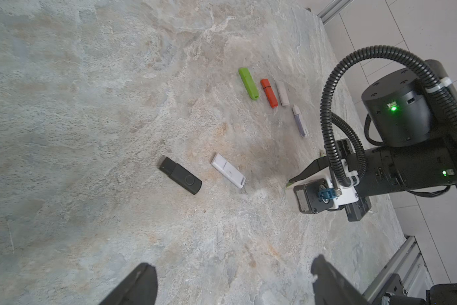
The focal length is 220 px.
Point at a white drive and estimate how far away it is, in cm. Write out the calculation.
Location: (228, 171)
Opposite edges: (213, 157), (244, 185)
Apparent size = sqrt((244 - 213)**2 + (185 - 157)**2) = 42 px
Physical size ~ 5.8 cm
Distance from the camera = focal length * physical size / apparent size = 220 * 5.8 / 42 = 30.4 cm
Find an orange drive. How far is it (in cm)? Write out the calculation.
Location: (269, 93)
Opposite edges: (263, 78), (276, 107)
Apparent size = sqrt((276 - 263)**2 + (107 - 78)**2) = 32 px
Physical size ~ 5.7 cm
Distance from the camera = focal length * physical size / apparent size = 220 * 5.7 / 32 = 39.2 cm
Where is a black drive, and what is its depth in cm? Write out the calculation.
Location: (180, 174)
Opposite edges: (161, 161), (199, 190)
Apparent size = sqrt((199 - 161)**2 + (190 - 161)**2) = 48 px
Physical size ~ 5.3 cm
Distance from the camera = focal length * physical size / apparent size = 220 * 5.3 / 48 = 24.3 cm
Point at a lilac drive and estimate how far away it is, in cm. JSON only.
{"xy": [300, 121], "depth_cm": 44.3}
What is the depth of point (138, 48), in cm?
27.8
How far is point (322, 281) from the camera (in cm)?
8.1
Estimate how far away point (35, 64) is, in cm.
20.7
